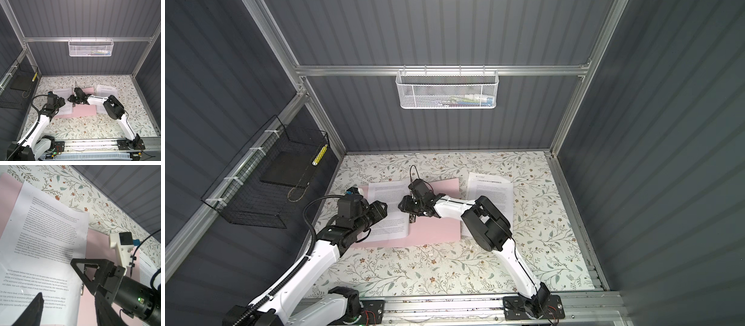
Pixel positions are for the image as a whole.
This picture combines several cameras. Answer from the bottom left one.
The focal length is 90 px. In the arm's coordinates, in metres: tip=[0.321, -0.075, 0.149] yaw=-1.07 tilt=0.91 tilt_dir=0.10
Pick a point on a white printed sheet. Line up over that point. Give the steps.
White printed sheet: at (37, 248)
Going straight down, the gripper lands at: (40, 288)
Error right in the picture ≈ -0.017 m
Error up in the picture ≈ 0.087 m
Picture right, in the arm's axes = (cos(yaw), sin(yaw)) = (cos(-1.07), sin(-1.07)) = (0.480, -0.877)
Picture up, in the arm's axes = (-sin(yaw), cos(yaw)) = (0.877, 0.480)
Move = error right · picture right + error up · picture up = -0.017 · (0.480, -0.877) + 0.087 · (0.877, 0.480) = (0.068, 0.057) m
Target = tip + move = (0.321, -0.075) + (0.068, 0.057) = (0.389, -0.018) m
Distance to move = √(0.068² + 0.057²) = 0.089 m
Lined up before the move (within 0.02 m)? 0.089 ≥ 0.02, so no
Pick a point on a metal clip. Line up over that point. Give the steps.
Metal clip: at (82, 289)
Going straight down, the gripper lands at: (40, 288)
Error right in the picture ≈ 0.116 m
Error up in the picture ≈ -0.005 m
Picture right, in the arm's axes = (cos(yaw), sin(yaw)) = (cos(-1.07), sin(-1.07)) = (0.480, -0.877)
Picture up, in the arm's axes = (-sin(yaw), cos(yaw)) = (0.877, 0.480)
Move = error right · picture right + error up · picture up = 0.116 · (0.480, -0.877) + (-0.005) · (0.877, 0.480) = (0.051, -0.104) m
Target = tip + move = (0.321, -0.075) + (0.051, -0.104) = (0.372, -0.179) m
Distance to move = √(0.051² + (-0.104)²) = 0.116 m
Lined up before the move (within 0.02 m)? 0.116 ≥ 0.02, so no
